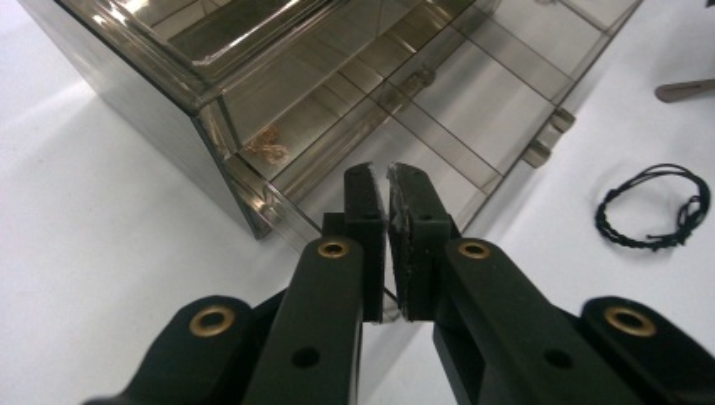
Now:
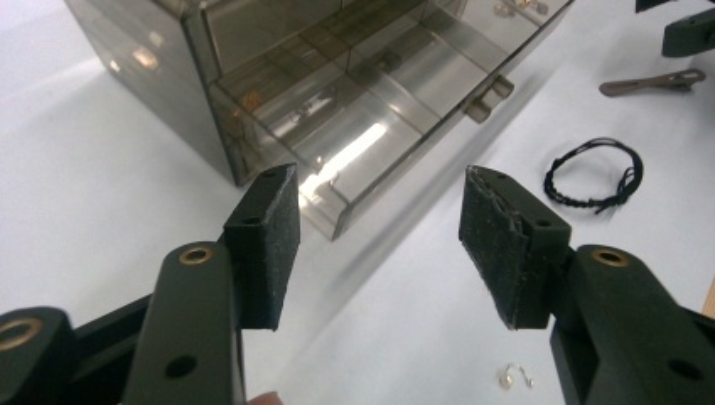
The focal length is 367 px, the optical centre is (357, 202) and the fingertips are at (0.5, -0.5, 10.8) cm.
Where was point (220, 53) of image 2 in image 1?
[238, 126]
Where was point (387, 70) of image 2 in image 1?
[418, 88]
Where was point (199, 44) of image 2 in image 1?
[214, 129]
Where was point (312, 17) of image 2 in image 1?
[348, 52]
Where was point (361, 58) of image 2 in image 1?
[392, 86]
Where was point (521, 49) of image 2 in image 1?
[586, 72]
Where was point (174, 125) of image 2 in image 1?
[180, 165]
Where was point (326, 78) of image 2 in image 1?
[361, 112]
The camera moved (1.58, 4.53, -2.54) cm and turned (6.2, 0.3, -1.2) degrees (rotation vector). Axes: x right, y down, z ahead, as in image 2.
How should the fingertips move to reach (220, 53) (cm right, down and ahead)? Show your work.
Match in image 1: (238, 126)
Lens distortion: small
Without the rotation = (238, 126) rotated by (-6.2, -0.3, 1.2) degrees = (239, 164)
Parallax in y = 164 - 53 = 111 px
Pixels from centre = 164 - 202 = -38 px
Depth = (focal length · move down - pixels from centre · move ahead) / parallax = (367 · 4.53 - (-38) · (-2.54)) / 111 = (1662.51 - 96.52) / 111 = 1565.99 / 111 = 14.1 cm
Right of the camera = (x - centre x) · depth / focal length = (220 - 357) · 14.1 / 367 = -5.3 cm
Down from the camera = (y - centre y) · depth / focal length = (53 - 202) · 14.1 / 367 = -5.7 cm
From the fingertips = (right, down, depth) - fingertips = (-5.3, -5.7, 14.1) - (0.5, -0.5, 10.8) = (-5.8, -5.2, 3.3) cm
Would the fingertips close on that exact spot? no
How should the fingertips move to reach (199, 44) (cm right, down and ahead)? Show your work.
Match in image 1: (214, 129)
Lens distortion: small
Without the rotation = (214, 129) rotated by (-6.2, -0.3, 1.2) degrees = (215, 167)
Parallax in y = 167 - 44 = 123 px
Pixels from centre = 167 - 202 = -35 px
Depth = (focal length · move down - pixels from centre · move ahead) / parallax = (367 · 4.53 - (-35) · (-2.54)) / 123 = (1662.51 - 88.9) / 123 = 1573.61 / 123 = 12.8 cm
Right of the camera = (x - centre x) · depth / focal length = (199 - 357) · 12.8 / 367 = -5.5 cm
Down from the camera = (y - centre y) · depth / focal length = (44 - 202) · 12.8 / 367 = -5.5 cm
From the fingertips = (right, down, depth) - fingertips = (-5.5, -5.5, 12.8) - (0.5, -0.5, 10.8) = (-6.0, -5.0, 2.0) cm
Would the fingertips close on that exact spot? no
